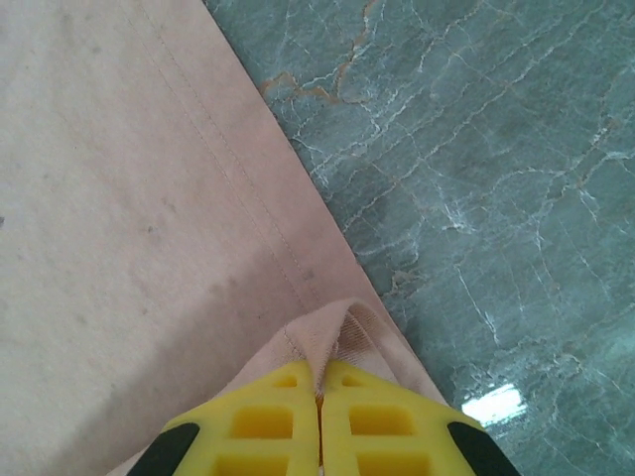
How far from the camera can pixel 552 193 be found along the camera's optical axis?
0.135m

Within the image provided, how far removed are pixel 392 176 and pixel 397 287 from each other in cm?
4.0

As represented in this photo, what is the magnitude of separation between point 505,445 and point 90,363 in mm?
164

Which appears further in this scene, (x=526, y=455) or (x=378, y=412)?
(x=526, y=455)

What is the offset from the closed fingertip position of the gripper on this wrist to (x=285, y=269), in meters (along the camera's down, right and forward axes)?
(-0.022, -0.014, 0.050)

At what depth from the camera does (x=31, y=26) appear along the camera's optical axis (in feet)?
0.465

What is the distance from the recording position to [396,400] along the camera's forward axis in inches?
2.79

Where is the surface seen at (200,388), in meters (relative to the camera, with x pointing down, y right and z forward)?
(0.060, -0.047, 0.151)

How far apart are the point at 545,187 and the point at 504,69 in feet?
0.142

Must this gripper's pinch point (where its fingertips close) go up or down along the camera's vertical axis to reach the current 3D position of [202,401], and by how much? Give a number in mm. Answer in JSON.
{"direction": "down", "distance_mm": 30}

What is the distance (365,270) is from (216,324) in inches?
2.37

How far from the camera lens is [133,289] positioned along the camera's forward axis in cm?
14.9

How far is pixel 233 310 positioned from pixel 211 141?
64mm

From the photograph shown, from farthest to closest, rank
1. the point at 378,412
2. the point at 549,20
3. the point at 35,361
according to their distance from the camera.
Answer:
the point at 35,361 > the point at 549,20 > the point at 378,412

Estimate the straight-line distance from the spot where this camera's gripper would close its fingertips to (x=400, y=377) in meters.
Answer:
0.046

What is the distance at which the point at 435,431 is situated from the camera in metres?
0.061

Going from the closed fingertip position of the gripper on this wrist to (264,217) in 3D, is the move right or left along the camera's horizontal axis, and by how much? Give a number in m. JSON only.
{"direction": "left", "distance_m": 0.021}

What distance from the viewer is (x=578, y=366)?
14.0 cm

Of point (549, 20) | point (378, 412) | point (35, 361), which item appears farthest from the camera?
point (35, 361)

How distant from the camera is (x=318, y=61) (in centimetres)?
13.6

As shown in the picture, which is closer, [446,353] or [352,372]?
[352,372]

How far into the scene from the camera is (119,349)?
151 mm

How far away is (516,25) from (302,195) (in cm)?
9.3

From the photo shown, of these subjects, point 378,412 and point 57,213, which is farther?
point 57,213

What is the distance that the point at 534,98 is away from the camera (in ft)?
0.434

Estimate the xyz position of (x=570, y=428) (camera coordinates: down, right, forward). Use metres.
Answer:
(0.072, 0.092, 0.142)

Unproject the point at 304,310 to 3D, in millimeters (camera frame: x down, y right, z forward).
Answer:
(28, -7, 145)
